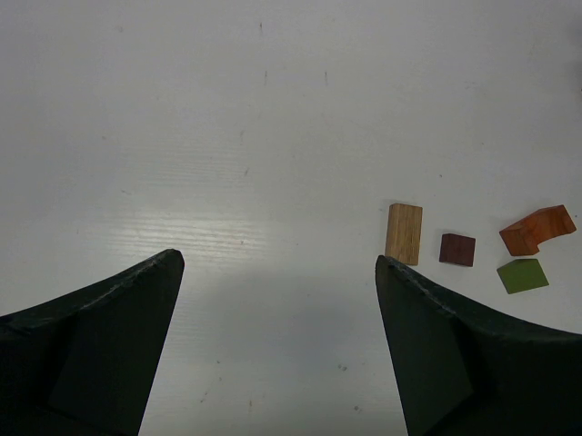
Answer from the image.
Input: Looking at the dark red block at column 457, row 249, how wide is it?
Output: About 3.3 centimetres
